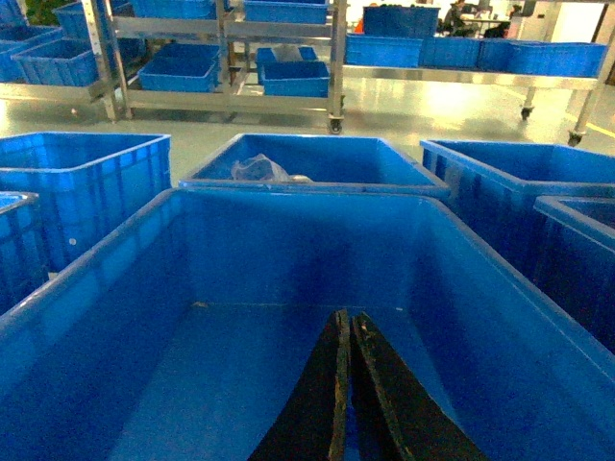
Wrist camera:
### Quick one: depth of the surface at (525, 253)?
a. 50.7 centimetres
b. 80.3 centimetres
a. 50.7 centimetres

### Is it more than 70 centimetres from the camera to the surface at (135, 261)?
a. No
b. Yes
a. No

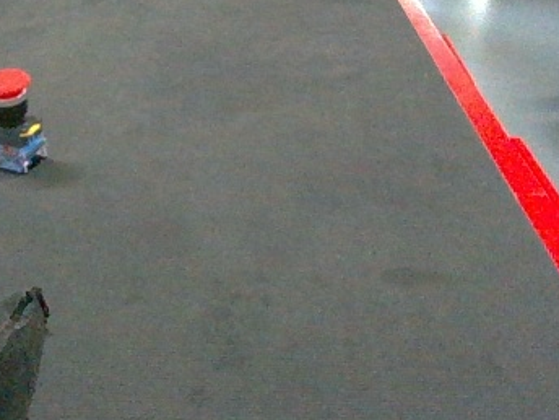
### Quick one: depth of the surface at (433, 160)?
a. 57.5 centimetres
b. 125.6 centimetres
a. 57.5 centimetres

### Is it more than 83 centimetres from the camera to the surface at (532, 342)?
a. Yes
b. No
b. No

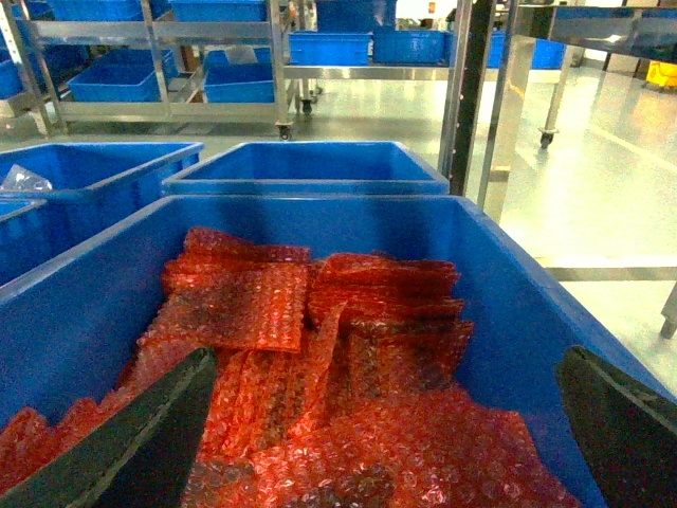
### Quick one: depth of the surface at (419, 440)?
a. 38.1 centimetres
b. 23.1 centimetres
c. 62.9 centimetres
b. 23.1 centimetres

### Is it more than 20 centimetres from the camera to the surface at (380, 278)?
a. No
b. Yes
b. Yes

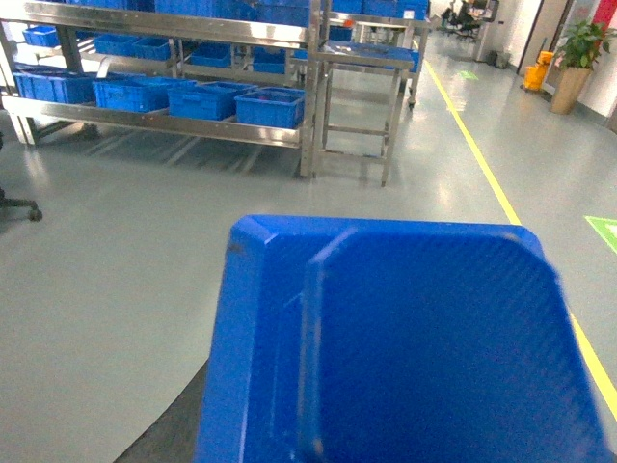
### Quick one: depth of the surface at (415, 297)?
a. 3.7 centimetres
b. 6.5 centimetres
b. 6.5 centimetres

### Is it more than 20 centimetres from the camera to the surface at (401, 273)?
a. No
b. Yes
a. No

